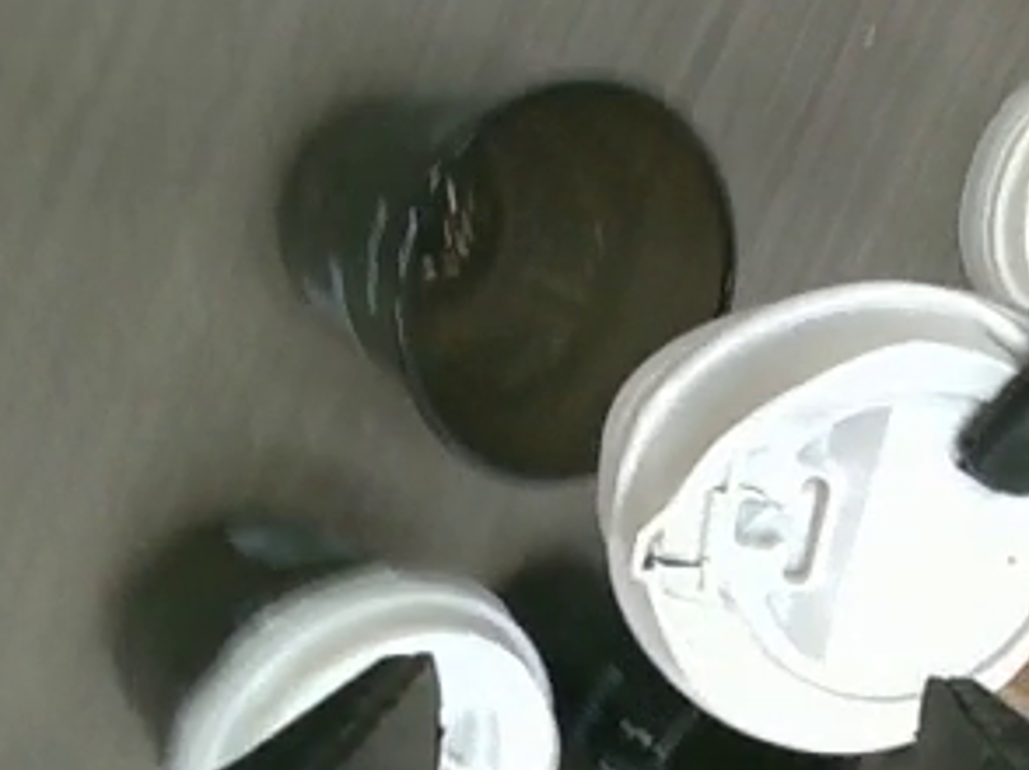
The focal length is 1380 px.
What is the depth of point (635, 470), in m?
0.23
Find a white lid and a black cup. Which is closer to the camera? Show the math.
White lid: pixel (355, 621), depth ≈ 28.4 cm
Black cup: pixel (509, 253), depth ≈ 35.2 cm
Compare the depths: 28.4 < 35.2
Closer: white lid
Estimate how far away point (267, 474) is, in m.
0.37
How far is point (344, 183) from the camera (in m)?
0.32
